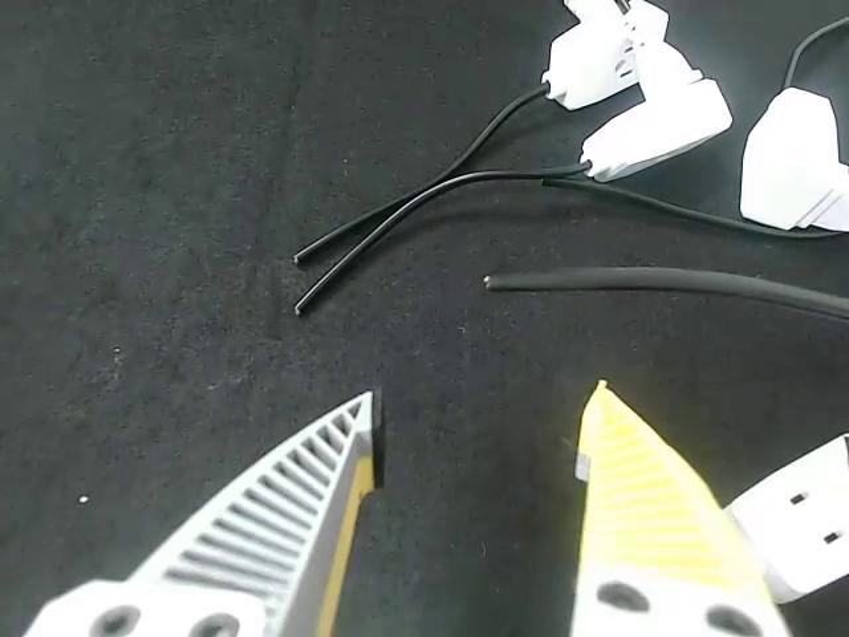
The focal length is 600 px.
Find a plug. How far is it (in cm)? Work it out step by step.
Position in the image: (793, 173)
Endpoints: (794, 226), (797, 89)
Size in the image = √((797 - 794)² + (226 - 89)²) = 137 px
Actual size ≈ 5.3 cm
Distance from the camera = focal length × actual size / size in the image = 600 × 5.3 / 137 = 23.2 cm
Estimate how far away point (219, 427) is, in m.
0.20
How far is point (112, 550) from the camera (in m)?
0.18
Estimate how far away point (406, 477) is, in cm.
19.1
